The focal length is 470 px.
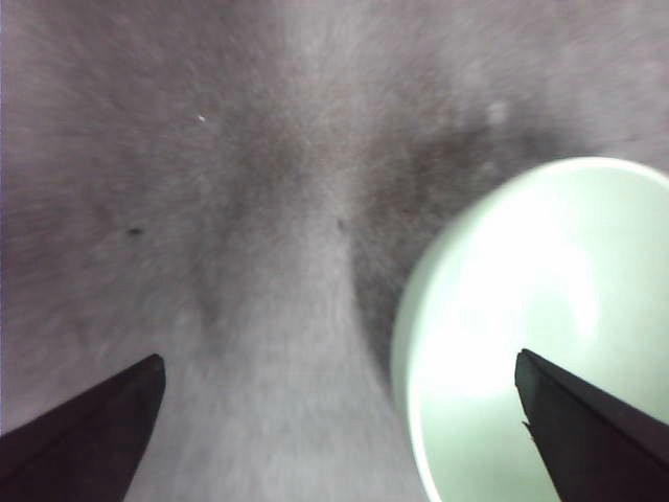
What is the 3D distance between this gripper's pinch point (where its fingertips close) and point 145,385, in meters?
0.049

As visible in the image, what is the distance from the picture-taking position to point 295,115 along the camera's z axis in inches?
7.16

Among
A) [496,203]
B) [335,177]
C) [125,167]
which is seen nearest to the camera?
[496,203]

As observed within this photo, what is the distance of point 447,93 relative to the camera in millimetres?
199

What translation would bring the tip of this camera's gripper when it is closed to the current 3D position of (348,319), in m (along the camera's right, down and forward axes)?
(0.001, -0.003, 0.064)

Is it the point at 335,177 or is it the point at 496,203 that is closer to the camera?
the point at 496,203

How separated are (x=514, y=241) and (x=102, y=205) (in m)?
0.161

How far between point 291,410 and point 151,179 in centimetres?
9.9

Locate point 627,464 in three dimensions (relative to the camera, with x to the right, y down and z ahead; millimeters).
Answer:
(48, 36, 80)

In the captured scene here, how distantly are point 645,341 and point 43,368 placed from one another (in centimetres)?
23.1

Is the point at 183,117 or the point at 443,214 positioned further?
the point at 443,214

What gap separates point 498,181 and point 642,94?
90 mm

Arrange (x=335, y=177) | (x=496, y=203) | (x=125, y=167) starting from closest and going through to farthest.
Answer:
(x=496, y=203)
(x=125, y=167)
(x=335, y=177)

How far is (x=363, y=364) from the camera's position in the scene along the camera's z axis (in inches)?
7.41

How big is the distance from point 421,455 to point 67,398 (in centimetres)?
11.8

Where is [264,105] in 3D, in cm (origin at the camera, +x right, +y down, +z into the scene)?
(-2.9, -5.5, 17.9)

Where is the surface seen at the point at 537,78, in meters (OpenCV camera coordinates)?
(0.086, -0.076, 0.211)

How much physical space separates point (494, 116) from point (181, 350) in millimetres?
159

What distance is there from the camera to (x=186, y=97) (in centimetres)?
17.2

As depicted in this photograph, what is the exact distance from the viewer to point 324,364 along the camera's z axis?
18.4cm

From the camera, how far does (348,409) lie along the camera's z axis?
187mm

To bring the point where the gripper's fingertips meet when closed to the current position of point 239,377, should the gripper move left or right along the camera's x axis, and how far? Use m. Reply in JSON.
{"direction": "left", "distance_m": 0.039}

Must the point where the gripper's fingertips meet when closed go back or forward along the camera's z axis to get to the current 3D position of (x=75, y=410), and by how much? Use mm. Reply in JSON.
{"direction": "back", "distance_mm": 31}

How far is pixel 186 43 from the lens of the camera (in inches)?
6.77

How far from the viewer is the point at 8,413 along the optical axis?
0.509 ft

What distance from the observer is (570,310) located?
0.705 ft

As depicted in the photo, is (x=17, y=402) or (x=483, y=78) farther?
(x=483, y=78)
